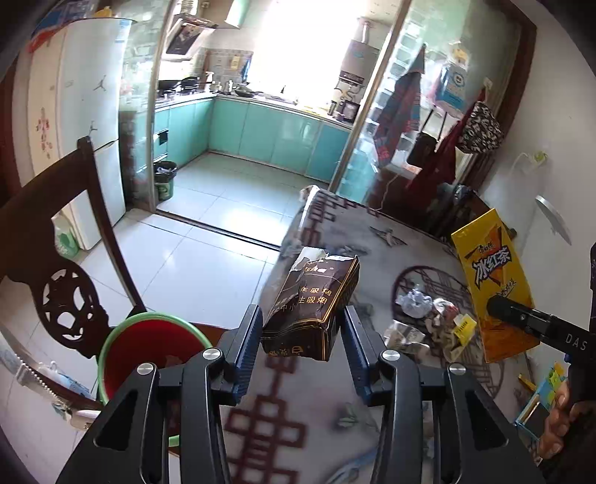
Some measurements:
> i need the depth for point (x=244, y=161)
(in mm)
2606 mm
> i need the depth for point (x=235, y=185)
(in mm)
2118 mm
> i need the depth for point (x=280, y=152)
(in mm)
2529 mm
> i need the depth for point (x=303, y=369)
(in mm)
309 mm
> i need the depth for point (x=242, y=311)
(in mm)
1185 mm
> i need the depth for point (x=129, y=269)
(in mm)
1122 mm
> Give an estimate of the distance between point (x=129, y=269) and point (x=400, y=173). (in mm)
1682 mm
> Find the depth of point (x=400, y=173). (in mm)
1128 mm
